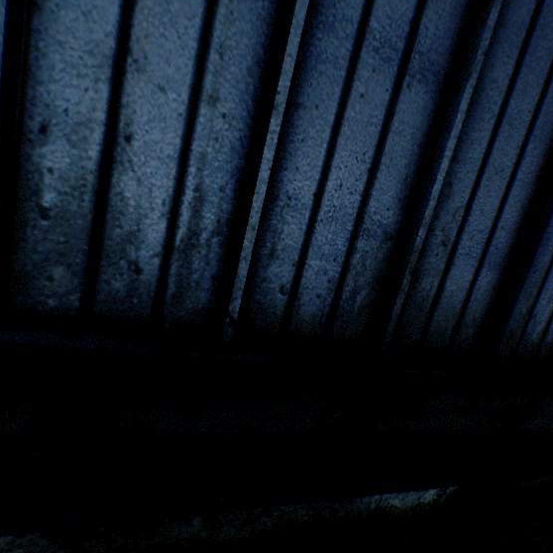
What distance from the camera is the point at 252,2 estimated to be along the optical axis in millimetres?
1992

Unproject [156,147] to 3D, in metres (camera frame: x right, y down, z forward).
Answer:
(-0.74, -0.79, 1.97)

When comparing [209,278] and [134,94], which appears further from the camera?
[209,278]

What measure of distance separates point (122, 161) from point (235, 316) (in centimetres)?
121

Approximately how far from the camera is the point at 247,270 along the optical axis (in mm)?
2216

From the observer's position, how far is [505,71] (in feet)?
9.05

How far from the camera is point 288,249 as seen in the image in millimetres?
2421

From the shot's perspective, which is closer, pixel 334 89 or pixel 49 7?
pixel 49 7

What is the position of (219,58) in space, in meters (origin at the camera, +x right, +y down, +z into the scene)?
(-0.35, -1.32, 1.99)

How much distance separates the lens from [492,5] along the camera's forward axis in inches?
96.2

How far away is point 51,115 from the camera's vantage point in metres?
1.76

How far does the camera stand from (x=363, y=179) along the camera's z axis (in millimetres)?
2513

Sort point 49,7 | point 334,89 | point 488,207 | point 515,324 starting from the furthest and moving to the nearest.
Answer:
point 515,324 → point 488,207 → point 334,89 → point 49,7

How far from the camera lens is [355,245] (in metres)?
2.62

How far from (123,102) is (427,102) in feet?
7.23

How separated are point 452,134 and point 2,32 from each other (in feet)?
9.41

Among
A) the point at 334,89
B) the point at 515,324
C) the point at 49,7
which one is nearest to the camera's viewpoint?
the point at 49,7

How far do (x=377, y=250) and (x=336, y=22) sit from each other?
161 cm

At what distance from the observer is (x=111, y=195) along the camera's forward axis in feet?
6.36

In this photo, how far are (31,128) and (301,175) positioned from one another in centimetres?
163

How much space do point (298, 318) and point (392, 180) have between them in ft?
4.41

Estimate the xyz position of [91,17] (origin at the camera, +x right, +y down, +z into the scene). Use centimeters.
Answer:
(-99, -138, 174)

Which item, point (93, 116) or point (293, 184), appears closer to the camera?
point (93, 116)
